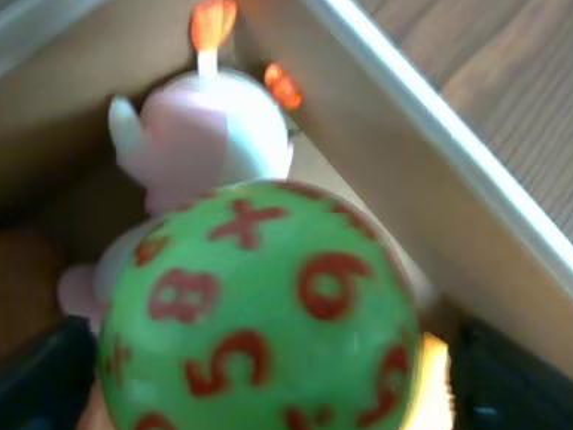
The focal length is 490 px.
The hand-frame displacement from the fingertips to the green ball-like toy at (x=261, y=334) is one millimetre right, nineteen millimetres up and seventeen millimetres back.
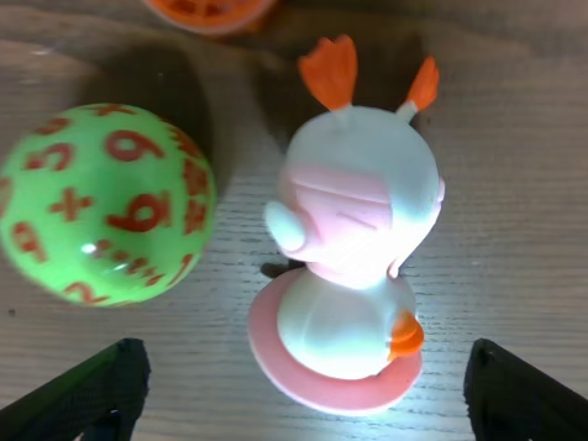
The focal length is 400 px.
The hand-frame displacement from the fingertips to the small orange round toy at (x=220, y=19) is twenty-four millimetres left, seventy-three millimetres up and sixty-nine millimetres forward.
